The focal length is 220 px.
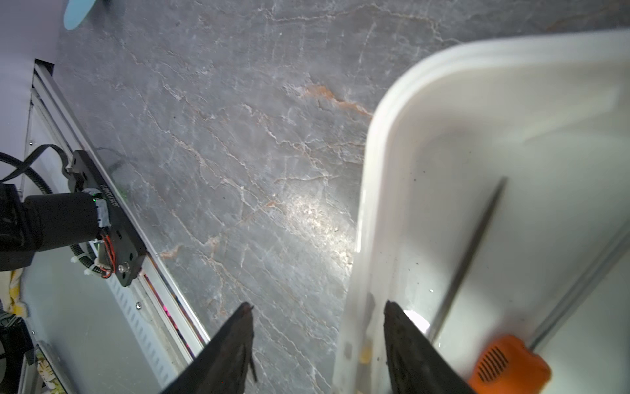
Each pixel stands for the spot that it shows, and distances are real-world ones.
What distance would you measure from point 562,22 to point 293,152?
14.8cm

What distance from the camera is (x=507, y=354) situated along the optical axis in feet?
0.359

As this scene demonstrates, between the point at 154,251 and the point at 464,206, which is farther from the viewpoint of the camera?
the point at 154,251

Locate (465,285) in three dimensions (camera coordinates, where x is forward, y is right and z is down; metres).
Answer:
(0.121, 0.082, 0.047)

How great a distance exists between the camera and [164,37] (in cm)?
21.9

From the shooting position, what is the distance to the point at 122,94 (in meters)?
0.261

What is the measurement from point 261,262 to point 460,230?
0.148 meters

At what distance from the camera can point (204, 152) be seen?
0.684 ft

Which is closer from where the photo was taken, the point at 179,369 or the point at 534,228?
the point at 534,228

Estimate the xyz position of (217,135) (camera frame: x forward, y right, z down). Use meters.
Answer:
(0.199, -0.089, -0.049)

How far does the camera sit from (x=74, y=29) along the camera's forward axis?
0.975 feet

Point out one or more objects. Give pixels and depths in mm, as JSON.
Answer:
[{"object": "orange-handled screwdriver", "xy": [507, 361], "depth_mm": 108}]

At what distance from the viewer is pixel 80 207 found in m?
0.269

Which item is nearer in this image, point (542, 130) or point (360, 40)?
point (542, 130)

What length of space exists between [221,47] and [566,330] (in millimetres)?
279

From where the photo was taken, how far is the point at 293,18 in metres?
0.156

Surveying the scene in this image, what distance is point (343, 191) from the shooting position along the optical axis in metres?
0.151

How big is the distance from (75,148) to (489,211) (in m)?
0.500
